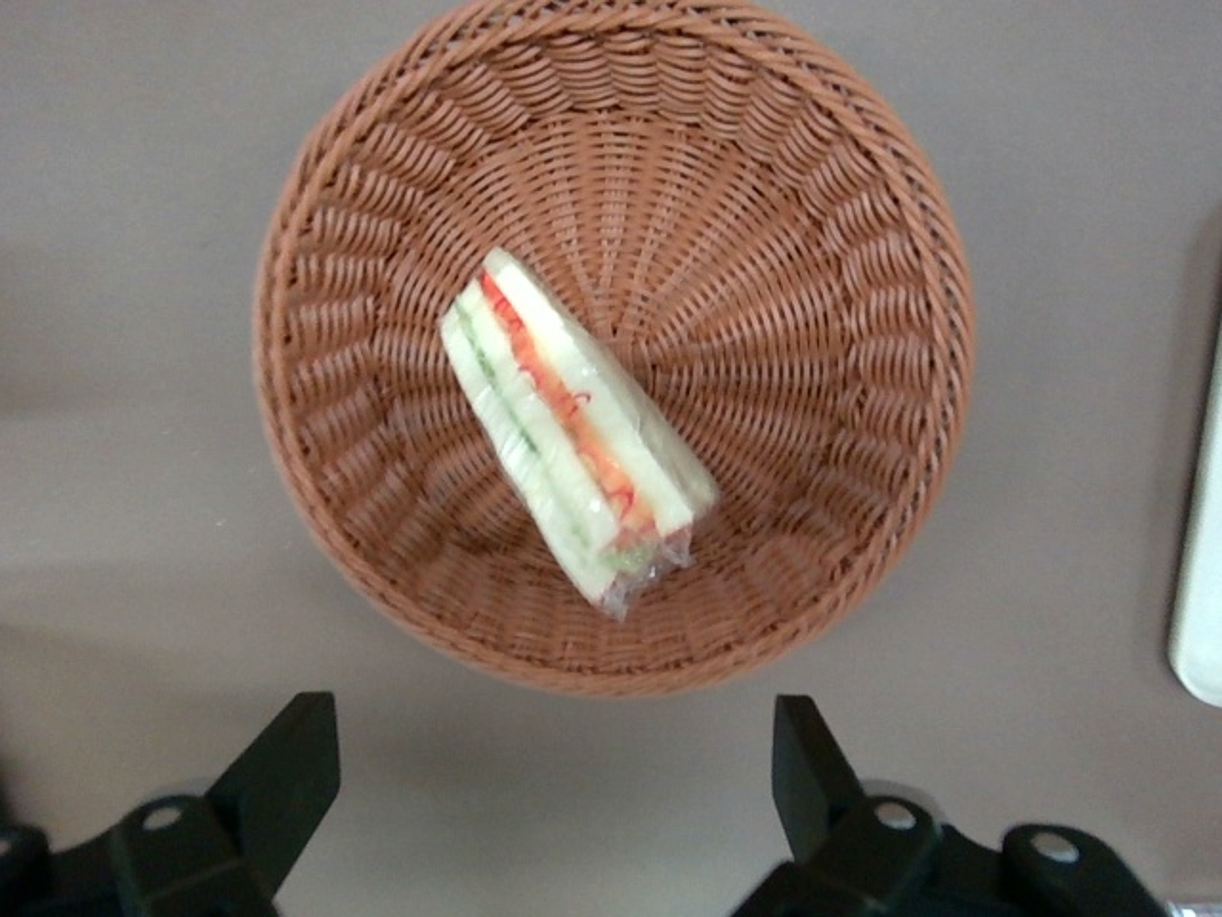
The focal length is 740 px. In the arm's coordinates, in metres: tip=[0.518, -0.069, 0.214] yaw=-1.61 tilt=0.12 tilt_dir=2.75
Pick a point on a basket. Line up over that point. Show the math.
Basket: pixel (841, 211)
Where the gripper would land: (589, 549)
Error right in the picture ≈ 0.100 m
Error up in the picture ≈ 0.113 m
Picture right, in the arm's axes = (cos(yaw), sin(yaw)) = (cos(-1.61), sin(-1.61)) = (-0.039, -0.999)
Picture up, in the arm's axes = (-sin(yaw), cos(yaw)) = (0.999, -0.039)
Move = error right × picture right + error up × picture up = 0.100 × (-0.039, -0.999) + 0.113 × (0.999, -0.039) = (0.109, -0.104) m
Goal = tip + move = (0.518, -0.069) + (0.109, -0.104) = (0.627, -0.173) m
Length of the move = √(0.109² + (-0.104)²) = 0.151 m
Already lined up (within 0.02 m)? 0.151 ≥ 0.02, so no
